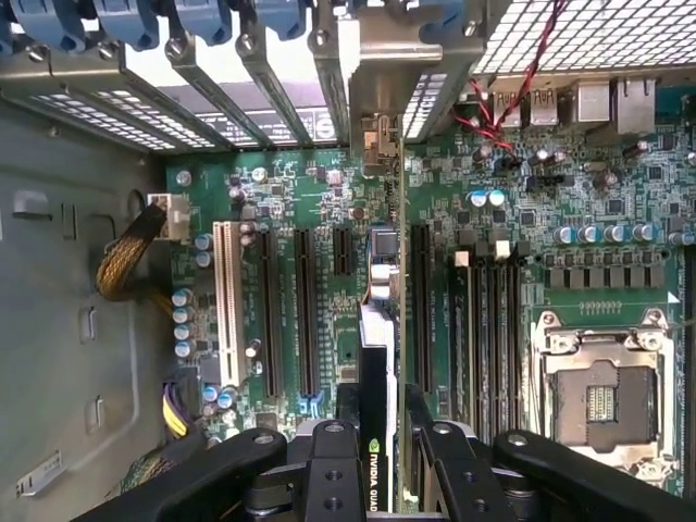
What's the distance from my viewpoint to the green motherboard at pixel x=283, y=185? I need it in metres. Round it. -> 0.23 m
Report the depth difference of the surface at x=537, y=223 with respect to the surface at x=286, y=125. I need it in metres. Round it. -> 0.04 m
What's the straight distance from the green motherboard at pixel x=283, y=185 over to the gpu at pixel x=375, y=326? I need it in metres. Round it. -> 0.11 m
